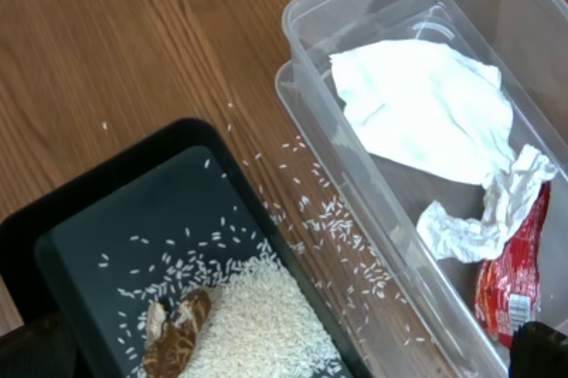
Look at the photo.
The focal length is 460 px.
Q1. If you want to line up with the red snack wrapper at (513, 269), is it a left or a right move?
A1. My answer: right.

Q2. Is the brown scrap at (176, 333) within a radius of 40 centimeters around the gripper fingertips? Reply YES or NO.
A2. YES.

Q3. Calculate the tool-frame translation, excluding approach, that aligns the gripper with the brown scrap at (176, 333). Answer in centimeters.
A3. The sideways and vertical offset from the gripper's axis to the brown scrap at (176, 333) is 8.8 centimeters to the left and 18.0 centimeters down.

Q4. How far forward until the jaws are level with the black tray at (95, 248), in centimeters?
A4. Approx. 23.8 centimeters.

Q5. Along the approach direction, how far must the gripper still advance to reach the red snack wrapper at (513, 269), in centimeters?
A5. About 22.2 centimeters along the axis.

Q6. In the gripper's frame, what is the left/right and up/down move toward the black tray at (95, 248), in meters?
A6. The sideways and vertical offset from the gripper's axis to the black tray at (95, 248) is 0.162 meters to the left and 0.142 meters down.

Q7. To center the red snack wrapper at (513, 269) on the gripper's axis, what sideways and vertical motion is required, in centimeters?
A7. To line the gripper up with the red snack wrapper at (513, 269) in its own frame, it should move 17.2 centimeters to the right and 15.0 centimeters down.

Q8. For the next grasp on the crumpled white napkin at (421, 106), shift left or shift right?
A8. Confirmed: right.

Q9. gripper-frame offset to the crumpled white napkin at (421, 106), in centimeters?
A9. Move 10.7 centimeters to the right, 4.5 centimeters down and 30.8 centimeters forward.

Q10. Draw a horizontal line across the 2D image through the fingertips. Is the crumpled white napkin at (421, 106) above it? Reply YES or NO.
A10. YES.

